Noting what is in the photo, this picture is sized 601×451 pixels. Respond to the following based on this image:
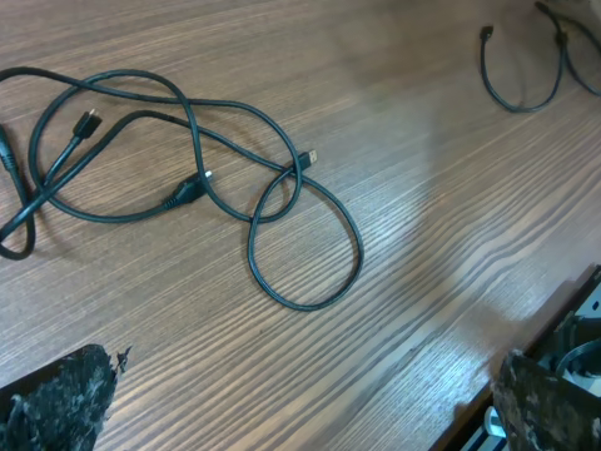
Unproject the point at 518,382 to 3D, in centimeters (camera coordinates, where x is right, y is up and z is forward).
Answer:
(4.7, -3.4, 8.5)

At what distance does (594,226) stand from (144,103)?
0.606m

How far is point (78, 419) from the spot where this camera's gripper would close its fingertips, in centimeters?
4.9

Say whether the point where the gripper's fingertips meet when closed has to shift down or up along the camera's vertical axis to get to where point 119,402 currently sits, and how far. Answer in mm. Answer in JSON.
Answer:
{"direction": "down", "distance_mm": 101}

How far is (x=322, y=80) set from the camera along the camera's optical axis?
0.461 meters

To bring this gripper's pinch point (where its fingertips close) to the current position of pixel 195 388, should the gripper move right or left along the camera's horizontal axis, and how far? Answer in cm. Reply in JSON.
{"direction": "left", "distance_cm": 8.6}

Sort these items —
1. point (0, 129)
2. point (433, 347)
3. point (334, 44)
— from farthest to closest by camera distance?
point (334, 44) > point (433, 347) > point (0, 129)

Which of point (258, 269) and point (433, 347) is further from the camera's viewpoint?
point (433, 347)

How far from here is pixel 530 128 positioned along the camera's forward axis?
0.573 metres

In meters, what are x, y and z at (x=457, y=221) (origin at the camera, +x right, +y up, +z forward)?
(0.186, 0.005, 0.476)

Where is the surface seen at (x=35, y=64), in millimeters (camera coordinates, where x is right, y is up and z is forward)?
(-230, 140, 355)

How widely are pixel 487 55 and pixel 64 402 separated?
0.660m

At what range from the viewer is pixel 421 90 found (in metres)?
0.513

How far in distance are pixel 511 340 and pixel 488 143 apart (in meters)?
0.252

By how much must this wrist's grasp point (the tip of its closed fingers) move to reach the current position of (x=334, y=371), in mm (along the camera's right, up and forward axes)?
(31, -101, 279)

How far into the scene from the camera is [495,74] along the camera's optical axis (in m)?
0.577

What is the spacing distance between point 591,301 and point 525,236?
0.351 feet

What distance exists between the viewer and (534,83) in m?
0.606

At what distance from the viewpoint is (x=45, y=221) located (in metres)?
0.325

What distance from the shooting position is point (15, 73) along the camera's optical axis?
1.134 feet

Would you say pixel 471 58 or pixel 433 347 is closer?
pixel 433 347

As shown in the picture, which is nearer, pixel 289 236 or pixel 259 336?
pixel 259 336

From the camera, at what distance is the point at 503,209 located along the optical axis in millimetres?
510

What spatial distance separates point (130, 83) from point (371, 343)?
338 millimetres

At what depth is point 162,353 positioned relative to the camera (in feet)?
1.076

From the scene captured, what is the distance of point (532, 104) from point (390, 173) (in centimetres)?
30.0

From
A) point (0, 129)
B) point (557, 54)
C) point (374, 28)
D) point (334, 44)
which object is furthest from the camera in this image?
point (557, 54)
